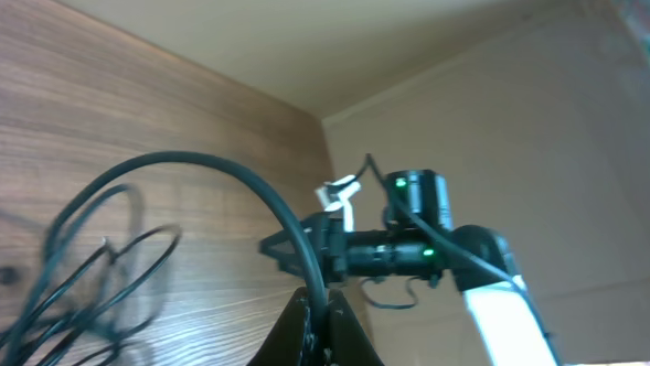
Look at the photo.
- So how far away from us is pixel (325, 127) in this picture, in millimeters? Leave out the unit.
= 1163
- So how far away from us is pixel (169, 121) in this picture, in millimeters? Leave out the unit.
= 656
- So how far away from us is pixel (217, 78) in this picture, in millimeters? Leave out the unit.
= 807
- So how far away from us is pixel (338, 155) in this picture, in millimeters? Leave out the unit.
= 1125
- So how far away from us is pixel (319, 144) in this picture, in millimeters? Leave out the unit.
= 1105
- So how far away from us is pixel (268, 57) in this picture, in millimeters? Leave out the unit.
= 810
